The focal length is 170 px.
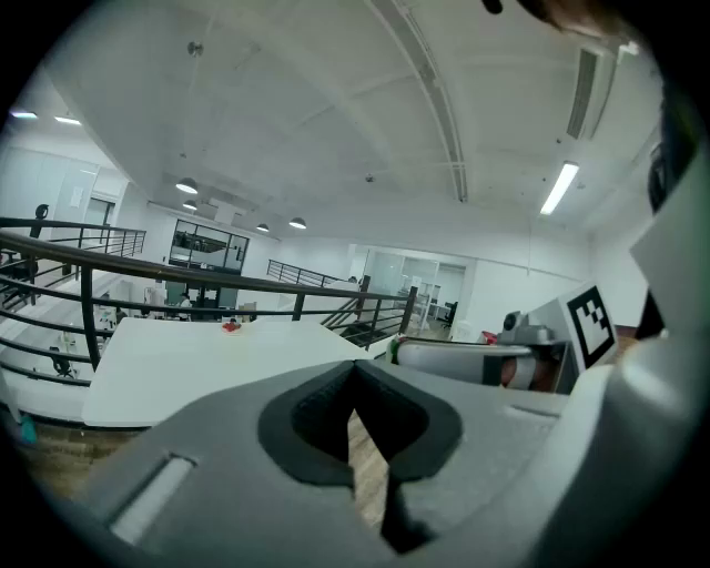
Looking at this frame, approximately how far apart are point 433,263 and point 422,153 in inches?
144.92

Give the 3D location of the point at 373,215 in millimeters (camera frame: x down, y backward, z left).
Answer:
(-1870, -4638, -533)

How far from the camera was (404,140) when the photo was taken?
2409 millimetres

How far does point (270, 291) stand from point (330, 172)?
13.176 ft

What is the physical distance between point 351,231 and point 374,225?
812 millimetres

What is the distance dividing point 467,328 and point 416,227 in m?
2.590

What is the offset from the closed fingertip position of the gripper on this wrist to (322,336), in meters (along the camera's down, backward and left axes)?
(0.320, -0.956, 0.223)

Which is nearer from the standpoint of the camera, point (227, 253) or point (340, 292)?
point (340, 292)

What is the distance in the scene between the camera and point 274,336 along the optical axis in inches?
34.20

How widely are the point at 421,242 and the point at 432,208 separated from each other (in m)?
0.919

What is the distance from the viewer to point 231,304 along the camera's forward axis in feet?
24.388

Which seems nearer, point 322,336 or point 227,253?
point 322,336

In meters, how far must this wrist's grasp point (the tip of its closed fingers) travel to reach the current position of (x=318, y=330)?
1.126

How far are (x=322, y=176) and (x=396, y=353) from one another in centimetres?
503.7

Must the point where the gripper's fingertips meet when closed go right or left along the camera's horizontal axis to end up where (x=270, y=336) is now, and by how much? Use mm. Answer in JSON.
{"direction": "left", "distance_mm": 481}

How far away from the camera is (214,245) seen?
19.518ft

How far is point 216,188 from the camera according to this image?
4.571m

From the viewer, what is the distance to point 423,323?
211.93 inches

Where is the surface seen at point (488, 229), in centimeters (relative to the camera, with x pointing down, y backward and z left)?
(-110.9, -296.8, -288.3)

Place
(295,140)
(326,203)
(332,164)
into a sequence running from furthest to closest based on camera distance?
1. (326,203)
2. (332,164)
3. (295,140)

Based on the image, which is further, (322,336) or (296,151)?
(296,151)

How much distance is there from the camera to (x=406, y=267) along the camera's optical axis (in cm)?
596.0

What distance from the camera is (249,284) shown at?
975 mm

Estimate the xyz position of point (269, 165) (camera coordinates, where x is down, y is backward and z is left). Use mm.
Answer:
(-3129, -3753, 2335)

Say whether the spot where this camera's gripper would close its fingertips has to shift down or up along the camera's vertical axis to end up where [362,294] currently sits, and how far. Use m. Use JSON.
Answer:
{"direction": "down", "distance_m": 0.122}

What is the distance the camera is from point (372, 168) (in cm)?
349.7

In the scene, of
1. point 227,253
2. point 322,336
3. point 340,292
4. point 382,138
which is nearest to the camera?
point 322,336
